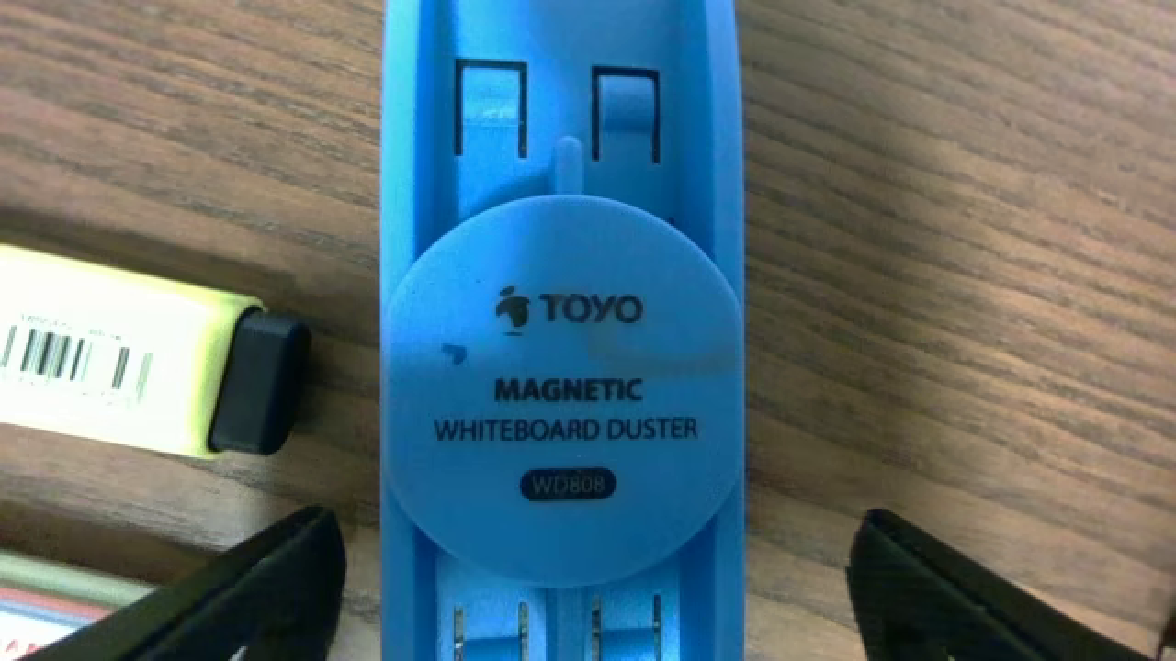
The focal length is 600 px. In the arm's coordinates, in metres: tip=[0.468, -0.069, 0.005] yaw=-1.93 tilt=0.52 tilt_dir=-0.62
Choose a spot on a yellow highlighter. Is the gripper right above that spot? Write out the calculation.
Yellow highlighter: at (153, 364)
Spot straight below the gripper: (587, 542)
Error right in the image: about -0.064 m
Error up in the image: about 0.028 m
Image right, in the arm's axes = (cos(yaw), sin(yaw)) = (cos(-1.93), sin(-1.93)) = (-0.352, -0.936)
Image up, in the arm's axes = (-sin(yaw), cos(yaw)) = (0.936, -0.352)
Move = error right * image right + error up * image up = -0.064 * (-0.352, -0.936) + 0.028 * (0.936, -0.352) = (0.049, 0.050) m
New position = tip + move = (0.468, -0.069) + (0.049, 0.050) = (0.517, -0.019) m
Distance to move = sqrt(0.049^2 + 0.050^2) = 0.070 m
Lined up (within 0.02 m)? 0.070 >= 0.02, so no
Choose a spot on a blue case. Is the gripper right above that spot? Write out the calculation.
Blue case: at (561, 156)
Spot straight below the gripper: (587, 542)
Error right in the image: about -0.006 m
Error up in the image: about 0.059 m
Image right, in the arm's axes = (cos(yaw), sin(yaw)) = (cos(-1.93), sin(-1.93)) = (-0.352, -0.936)
Image up, in the arm's axes = (-sin(yaw), cos(yaw)) = (0.936, -0.352)
Move = error right * image right + error up * image up = -0.006 * (-0.352, -0.936) + 0.059 * (0.936, -0.352) = (0.057, -0.015) m
New position = tip + move = (0.468, -0.069) + (0.057, -0.015) = (0.525, -0.084) m
Distance to move = sqrt(0.057^2 + (-0.015)^2) = 0.059 m
Lined up (within 0.02 m)? 0.059 >= 0.02, so no
